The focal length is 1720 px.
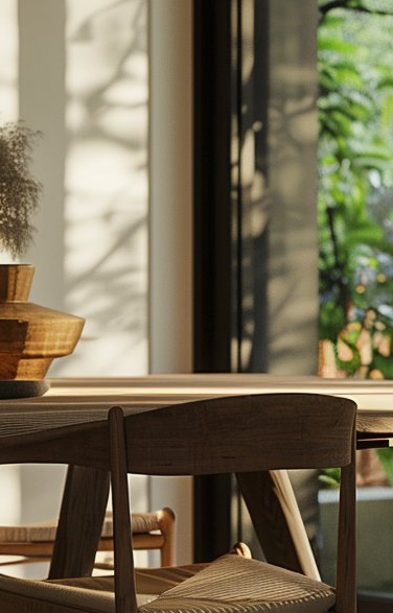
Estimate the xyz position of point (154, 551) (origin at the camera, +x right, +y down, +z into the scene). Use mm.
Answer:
(-138, 792, 5621)

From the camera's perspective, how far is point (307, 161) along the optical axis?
531 centimetres

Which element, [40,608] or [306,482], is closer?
[40,608]

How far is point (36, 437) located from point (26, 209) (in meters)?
1.38

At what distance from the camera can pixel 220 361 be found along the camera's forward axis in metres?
5.58

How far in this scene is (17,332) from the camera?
3.48m

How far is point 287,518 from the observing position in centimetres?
334

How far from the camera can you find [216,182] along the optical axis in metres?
5.59

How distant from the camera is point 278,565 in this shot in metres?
3.37

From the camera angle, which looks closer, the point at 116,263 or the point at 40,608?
the point at 40,608

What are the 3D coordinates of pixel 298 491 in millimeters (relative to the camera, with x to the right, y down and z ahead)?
(311, 564, 5330)

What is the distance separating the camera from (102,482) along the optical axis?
12.1ft

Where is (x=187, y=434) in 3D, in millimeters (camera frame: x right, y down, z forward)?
(-14, 193, 2605)

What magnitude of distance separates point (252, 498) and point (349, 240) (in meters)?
1.91

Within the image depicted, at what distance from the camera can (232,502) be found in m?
5.56

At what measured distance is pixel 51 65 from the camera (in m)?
5.25

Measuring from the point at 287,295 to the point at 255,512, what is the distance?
2114 millimetres

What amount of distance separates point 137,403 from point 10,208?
1090 millimetres

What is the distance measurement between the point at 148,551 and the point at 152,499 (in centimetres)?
19

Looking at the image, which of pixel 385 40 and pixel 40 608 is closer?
pixel 40 608

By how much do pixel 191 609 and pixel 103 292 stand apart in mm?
2766
